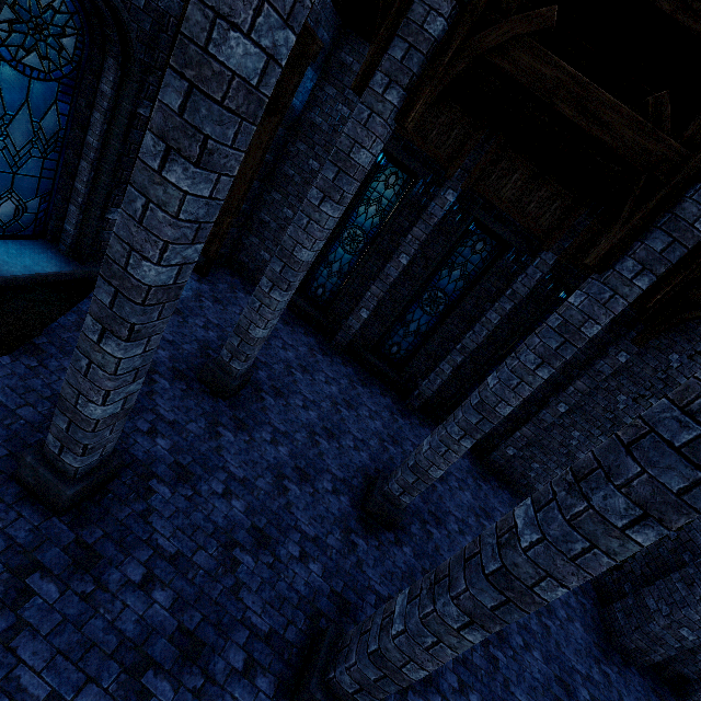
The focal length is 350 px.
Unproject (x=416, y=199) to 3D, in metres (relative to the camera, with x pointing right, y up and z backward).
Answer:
(1.79, 4.06, -9.45)

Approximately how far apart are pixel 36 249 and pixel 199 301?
10.9ft

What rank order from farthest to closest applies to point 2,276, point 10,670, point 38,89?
point 2,276
point 38,89
point 10,670

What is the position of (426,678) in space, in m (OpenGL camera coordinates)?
(1.08, -4.65, -4.97)

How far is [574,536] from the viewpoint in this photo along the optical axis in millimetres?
2445

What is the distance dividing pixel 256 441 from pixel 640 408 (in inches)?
384

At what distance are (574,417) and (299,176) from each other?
10.3 m

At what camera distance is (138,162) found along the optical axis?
8.20 feet

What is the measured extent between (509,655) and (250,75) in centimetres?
874

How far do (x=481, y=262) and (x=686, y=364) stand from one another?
5.53 m

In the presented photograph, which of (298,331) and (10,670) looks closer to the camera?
(10,670)

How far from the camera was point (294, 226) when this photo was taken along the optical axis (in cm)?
545

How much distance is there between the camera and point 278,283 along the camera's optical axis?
5.79 meters

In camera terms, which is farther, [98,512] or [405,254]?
[405,254]

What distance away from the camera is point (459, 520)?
322 inches

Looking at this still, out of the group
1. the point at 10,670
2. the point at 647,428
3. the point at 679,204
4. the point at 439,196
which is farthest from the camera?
the point at 439,196

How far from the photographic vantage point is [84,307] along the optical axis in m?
6.58

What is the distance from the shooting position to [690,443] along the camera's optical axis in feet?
6.88

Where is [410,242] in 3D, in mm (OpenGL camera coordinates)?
(1630, 2946, -9570)

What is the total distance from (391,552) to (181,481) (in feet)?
12.6

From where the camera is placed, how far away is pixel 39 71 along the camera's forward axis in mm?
4727

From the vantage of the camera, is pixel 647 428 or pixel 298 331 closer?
pixel 647 428

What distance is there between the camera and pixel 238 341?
20.8 ft
